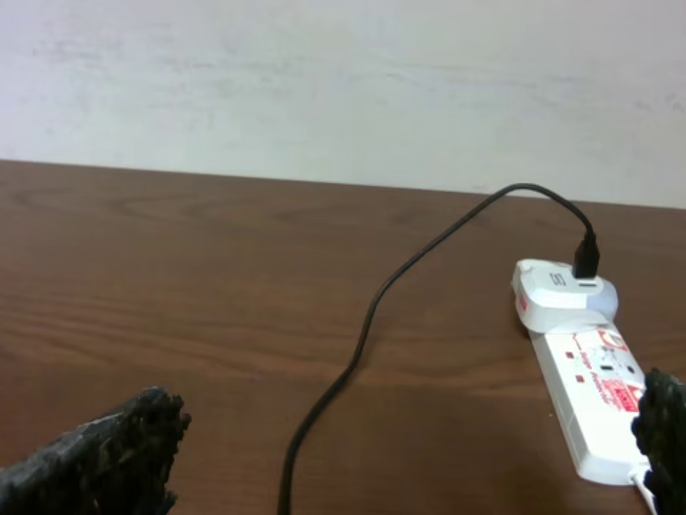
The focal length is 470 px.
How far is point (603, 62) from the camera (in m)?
0.54
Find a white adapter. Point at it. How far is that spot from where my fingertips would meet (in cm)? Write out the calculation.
Where the fingertips would meet: at (393, 425), depth ≈ 9.5 cm
White adapter: at (565, 305), depth ≈ 33.0 cm
Forward = object depth - fingertip depth = 33.0 - 9.5 = 23.5 cm
Right of the fingertips ≈ 12.2 cm
Down from the fingertips ≈ 0.1 cm
Distance = √(forward² + right² + down²) = √(23.5² + 12.2² + 0.1²) = 26.5 cm
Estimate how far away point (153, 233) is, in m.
0.47
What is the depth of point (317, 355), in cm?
34.0
